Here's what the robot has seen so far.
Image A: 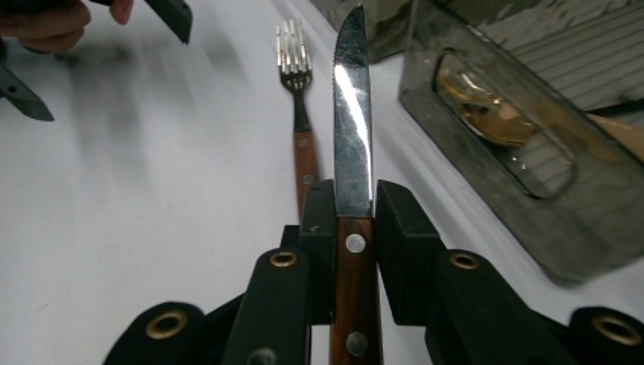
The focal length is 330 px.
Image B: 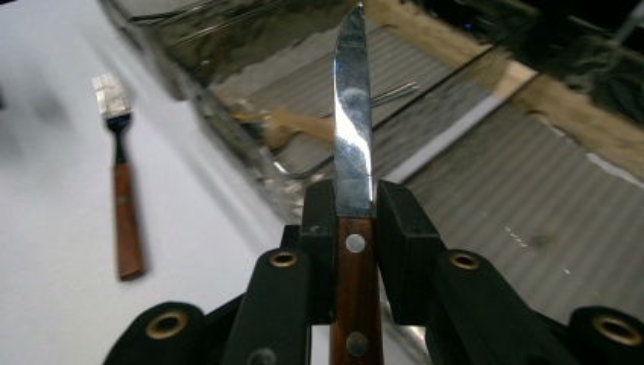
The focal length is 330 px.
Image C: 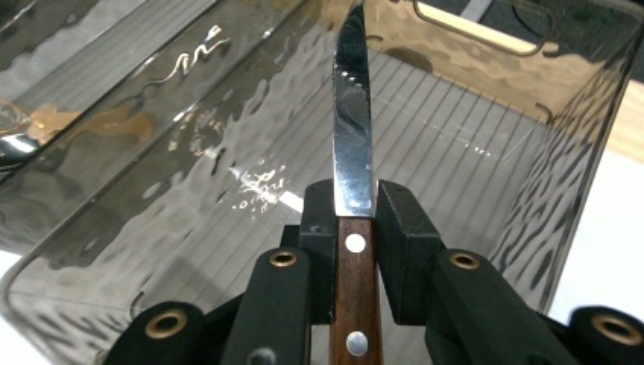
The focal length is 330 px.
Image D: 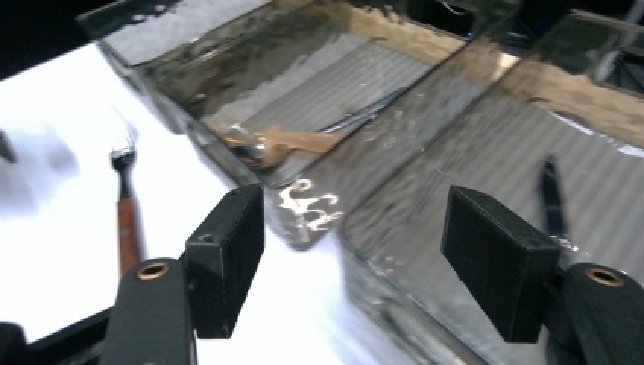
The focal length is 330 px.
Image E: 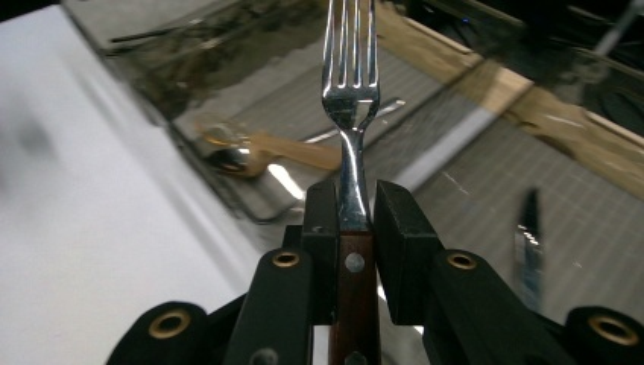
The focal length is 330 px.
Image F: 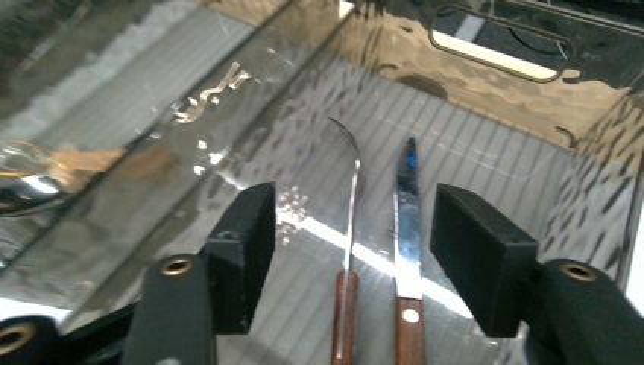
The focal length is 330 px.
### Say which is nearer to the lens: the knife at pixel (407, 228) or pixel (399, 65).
The knife at pixel (407, 228), I think.

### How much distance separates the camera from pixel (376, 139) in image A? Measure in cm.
21.0 centimeters.

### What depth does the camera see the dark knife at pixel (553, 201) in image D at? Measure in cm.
23.3 centimeters.

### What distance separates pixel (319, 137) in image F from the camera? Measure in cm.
It's about 23.4 centimeters away.

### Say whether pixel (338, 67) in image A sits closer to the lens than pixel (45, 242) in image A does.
yes

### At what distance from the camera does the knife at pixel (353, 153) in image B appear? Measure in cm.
Depth: 9.9 centimeters.

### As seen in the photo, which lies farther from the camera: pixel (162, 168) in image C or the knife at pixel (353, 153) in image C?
Pixel (162, 168) in image C is more distant.

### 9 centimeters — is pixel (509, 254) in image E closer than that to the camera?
no

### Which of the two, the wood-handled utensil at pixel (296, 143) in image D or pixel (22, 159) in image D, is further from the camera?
My answer is pixel (22, 159) in image D.

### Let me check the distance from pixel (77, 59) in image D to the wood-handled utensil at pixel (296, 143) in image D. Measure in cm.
Looks like 38.6 centimeters.

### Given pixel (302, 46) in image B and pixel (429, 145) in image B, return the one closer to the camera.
Pixel (429, 145) in image B is in front.

